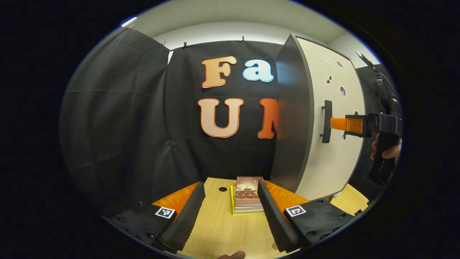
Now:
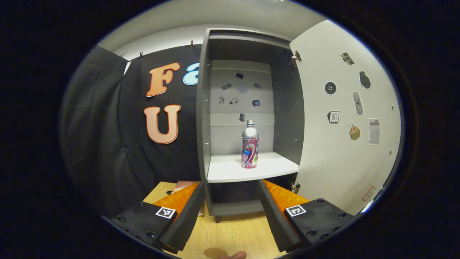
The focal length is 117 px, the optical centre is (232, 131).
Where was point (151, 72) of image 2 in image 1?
[203, 62]
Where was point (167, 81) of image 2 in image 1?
[225, 74]
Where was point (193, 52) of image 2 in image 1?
[248, 48]
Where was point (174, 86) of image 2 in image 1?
[234, 79]
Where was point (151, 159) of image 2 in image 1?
[200, 154]
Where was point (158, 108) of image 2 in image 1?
[216, 101]
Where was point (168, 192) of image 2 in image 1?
[220, 189]
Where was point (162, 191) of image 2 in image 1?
[213, 187]
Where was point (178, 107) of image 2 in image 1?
[241, 101]
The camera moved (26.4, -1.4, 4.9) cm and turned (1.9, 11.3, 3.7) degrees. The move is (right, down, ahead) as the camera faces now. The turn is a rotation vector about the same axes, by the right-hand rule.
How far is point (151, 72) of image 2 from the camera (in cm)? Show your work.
Same point in image 1: (203, 62)
Lens distortion: too large to triangulate
Depth by eye ≈ 67.3 cm
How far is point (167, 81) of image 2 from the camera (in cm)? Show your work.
Same point in image 1: (225, 74)
Lens distortion: too large to triangulate
Depth by eye ≈ 71.8 cm
